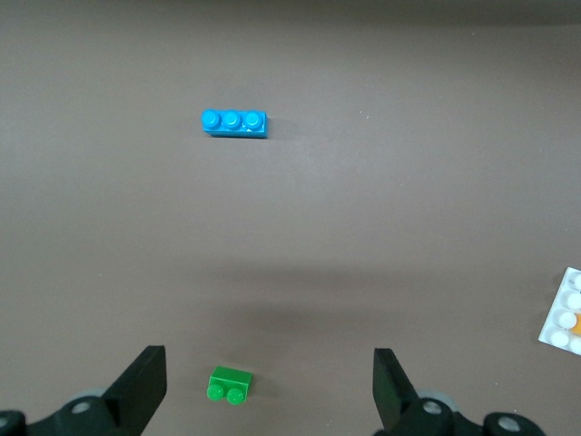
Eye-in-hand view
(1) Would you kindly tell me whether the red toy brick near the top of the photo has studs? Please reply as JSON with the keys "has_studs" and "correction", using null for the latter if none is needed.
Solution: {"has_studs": true, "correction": "The toy brick near the top is blue, not red."}
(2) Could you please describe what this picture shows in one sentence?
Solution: A blue toy brick, a green toy brick and part of a white studded piece with some orange on it lie on a plain greyish-brown surface, with two black gripper fingers at the bottom.
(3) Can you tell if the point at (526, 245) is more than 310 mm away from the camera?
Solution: yes
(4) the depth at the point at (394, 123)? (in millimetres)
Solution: 552 mm
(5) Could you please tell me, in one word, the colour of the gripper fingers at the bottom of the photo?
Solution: Black
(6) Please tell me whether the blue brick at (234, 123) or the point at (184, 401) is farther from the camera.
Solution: the point at (184, 401)
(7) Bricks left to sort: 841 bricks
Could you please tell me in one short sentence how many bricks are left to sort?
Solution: There are 841 bricks left to sort.
